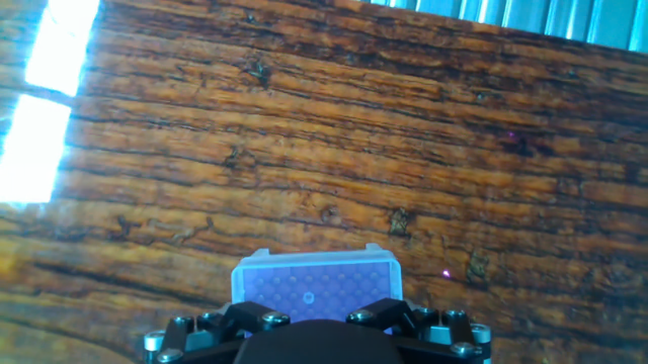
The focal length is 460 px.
Question: please estimate depth for the surface at column 414, row 72
Answer in centimeters.
Answer: 40.0 centimeters

Question: Depth reading at the surface at column 460, row 175 in centimeters?
Answer: 39.9 centimeters

Question: How far away does the surface at column 217, row 191 sit from the point where this was shot in centimeters?
Answer: 39.0 centimeters

Question: I'd like the distance from the camera to the surface at column 441, row 264. Answer in centimeters.
Answer: 39.6 centimeters

Question: Taking depth into account, what's the distance between the surface at column 632, row 257 and the surface at column 217, row 191 in centimeters?
Answer: 36.7 centimeters

